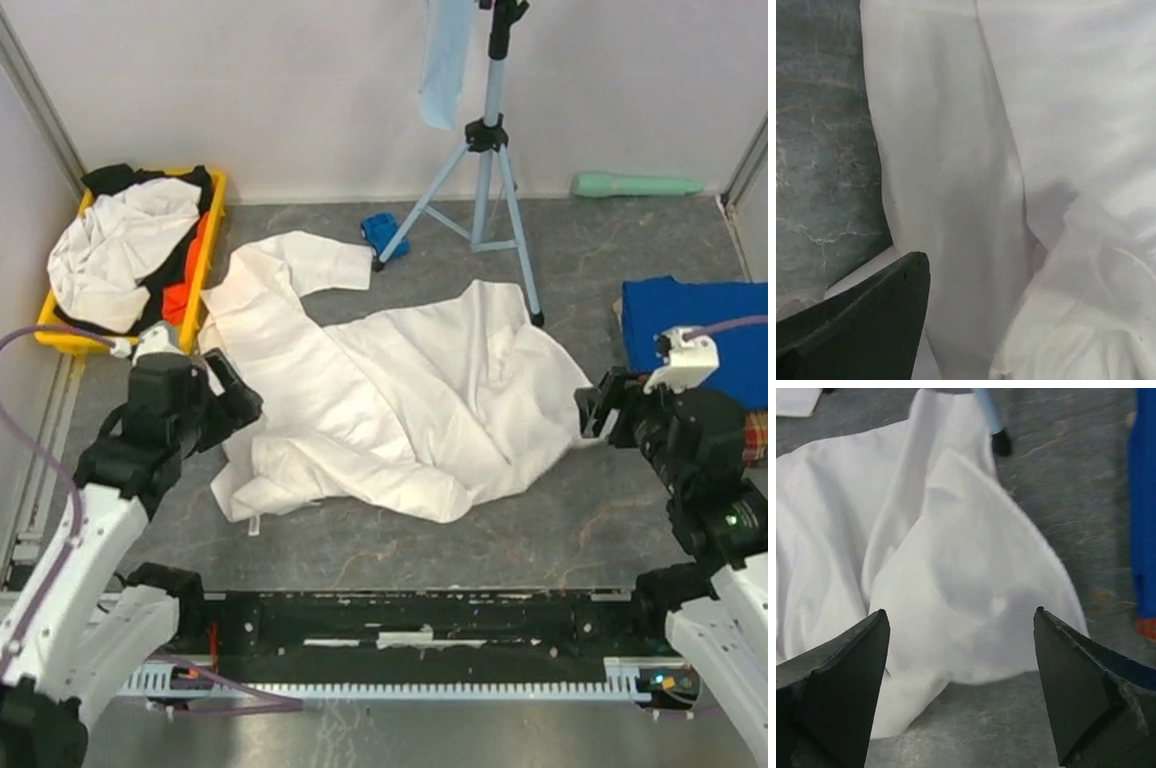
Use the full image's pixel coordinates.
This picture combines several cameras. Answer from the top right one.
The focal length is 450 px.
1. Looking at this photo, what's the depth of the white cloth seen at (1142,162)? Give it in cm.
Looks like 29.5 centimeters.
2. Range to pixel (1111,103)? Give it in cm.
Looks like 28.7 centimeters.
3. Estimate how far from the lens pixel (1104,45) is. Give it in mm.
I'd estimate 283 millimeters.
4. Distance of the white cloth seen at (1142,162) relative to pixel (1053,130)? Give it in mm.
Straight line: 71 millimeters.
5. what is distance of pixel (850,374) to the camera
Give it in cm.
Close to 9.4 centimeters.
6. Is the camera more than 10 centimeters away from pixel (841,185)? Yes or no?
Yes.
